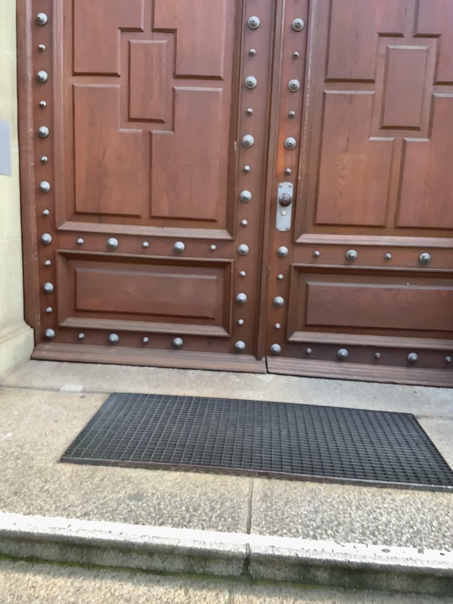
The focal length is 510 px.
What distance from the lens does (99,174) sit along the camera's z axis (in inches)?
118

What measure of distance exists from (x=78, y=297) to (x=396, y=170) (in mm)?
2033

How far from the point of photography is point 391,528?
1666 mm

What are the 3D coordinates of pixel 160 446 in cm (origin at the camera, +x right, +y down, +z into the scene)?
(-27, 62, 211)

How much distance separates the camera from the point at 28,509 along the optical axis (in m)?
1.67

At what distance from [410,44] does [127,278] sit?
6.75 ft

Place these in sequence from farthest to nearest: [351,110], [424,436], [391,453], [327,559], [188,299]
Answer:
[188,299] > [351,110] > [424,436] > [391,453] > [327,559]

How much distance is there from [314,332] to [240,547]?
5.40 feet

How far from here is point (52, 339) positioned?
3.22 m

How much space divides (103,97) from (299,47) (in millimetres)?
1135

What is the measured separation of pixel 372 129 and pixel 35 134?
1.93 meters

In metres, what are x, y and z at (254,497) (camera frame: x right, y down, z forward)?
(0.10, 0.72, 1.80)

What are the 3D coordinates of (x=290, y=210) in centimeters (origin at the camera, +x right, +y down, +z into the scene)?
(38, -50, 296)

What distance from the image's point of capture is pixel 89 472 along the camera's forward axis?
1912mm

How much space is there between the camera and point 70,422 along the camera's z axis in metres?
2.31

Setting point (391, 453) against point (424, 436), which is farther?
point (424, 436)

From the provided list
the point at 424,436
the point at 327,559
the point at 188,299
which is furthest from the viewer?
the point at 188,299

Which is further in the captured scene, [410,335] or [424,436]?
[410,335]

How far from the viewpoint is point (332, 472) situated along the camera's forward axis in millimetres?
1971

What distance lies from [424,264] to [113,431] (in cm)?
196

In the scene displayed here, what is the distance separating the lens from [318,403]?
2.61m

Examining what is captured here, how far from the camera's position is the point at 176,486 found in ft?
6.07

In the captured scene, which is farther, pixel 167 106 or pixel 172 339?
pixel 172 339
